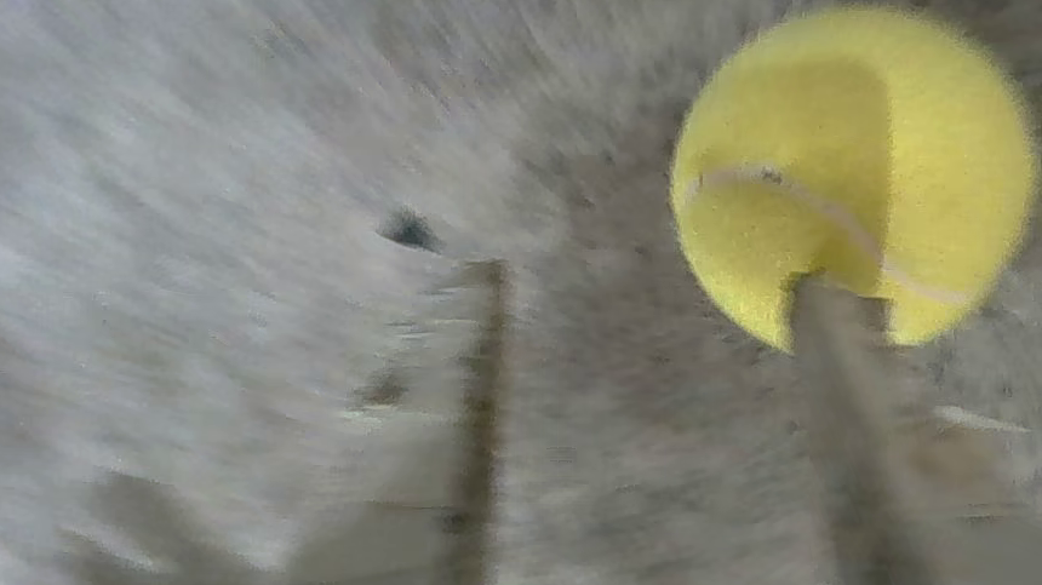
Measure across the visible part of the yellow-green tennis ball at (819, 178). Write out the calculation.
Real size ~ 6.5 cm
Edge pixels: (672, 185), (1038, 168)
Size in pixels = sqrt((1038 - 672)**2 + (185 - 168)**2) = 366 px
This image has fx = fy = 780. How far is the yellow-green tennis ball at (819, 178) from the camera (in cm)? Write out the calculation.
Distance = focal length * real size / size in pixels = 780 * 6.5 / 366 = 13.9 cm
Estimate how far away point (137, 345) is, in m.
0.323
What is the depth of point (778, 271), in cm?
14.7
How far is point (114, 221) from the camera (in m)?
0.295
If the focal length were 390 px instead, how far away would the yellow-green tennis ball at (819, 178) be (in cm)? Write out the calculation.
Distance = focal length * real size / size in pixels = 390 * 6.5 / 366 = 6.9 cm
